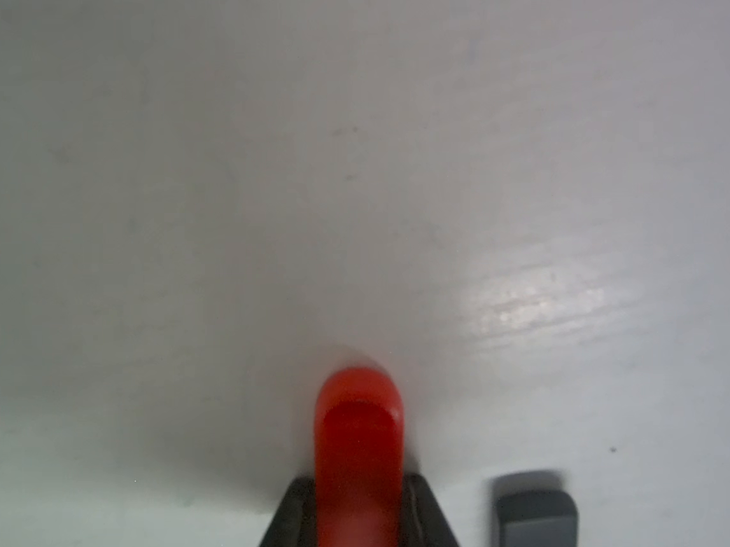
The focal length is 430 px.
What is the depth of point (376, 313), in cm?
7.6
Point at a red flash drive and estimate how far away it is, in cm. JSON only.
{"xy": [357, 424], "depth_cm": 7.5}
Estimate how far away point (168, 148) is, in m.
0.064
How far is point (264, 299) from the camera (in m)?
0.074
